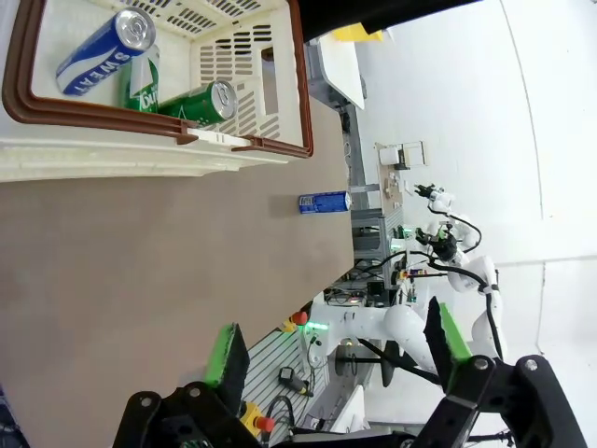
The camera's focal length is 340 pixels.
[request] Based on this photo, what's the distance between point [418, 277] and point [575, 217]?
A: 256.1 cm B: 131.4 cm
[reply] A: 256.1 cm
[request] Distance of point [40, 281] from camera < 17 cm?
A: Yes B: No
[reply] B: No
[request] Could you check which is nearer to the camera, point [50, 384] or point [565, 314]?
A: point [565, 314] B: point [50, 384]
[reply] B: point [50, 384]
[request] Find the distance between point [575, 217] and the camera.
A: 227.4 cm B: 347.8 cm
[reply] B: 347.8 cm
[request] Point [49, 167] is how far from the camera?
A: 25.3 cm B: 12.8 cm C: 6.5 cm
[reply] A: 25.3 cm
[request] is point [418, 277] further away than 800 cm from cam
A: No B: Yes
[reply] A: No
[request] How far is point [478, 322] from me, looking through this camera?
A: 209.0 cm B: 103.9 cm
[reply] B: 103.9 cm
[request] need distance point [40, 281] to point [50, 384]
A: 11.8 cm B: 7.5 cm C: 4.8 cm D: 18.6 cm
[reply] A: 11.8 cm
